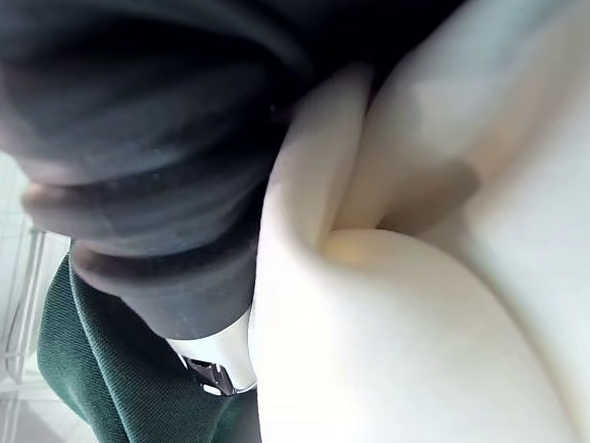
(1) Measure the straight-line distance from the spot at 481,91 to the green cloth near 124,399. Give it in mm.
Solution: The distance is about 116 millimetres.
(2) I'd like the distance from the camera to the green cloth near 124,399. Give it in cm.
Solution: Around 8.4 centimetres.
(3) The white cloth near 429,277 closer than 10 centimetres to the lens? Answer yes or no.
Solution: yes
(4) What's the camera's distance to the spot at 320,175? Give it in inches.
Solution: I'd say 2.4 inches.
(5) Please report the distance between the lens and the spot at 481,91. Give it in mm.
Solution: Somewhere near 63 millimetres.
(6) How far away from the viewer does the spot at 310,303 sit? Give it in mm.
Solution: It's about 60 millimetres away.
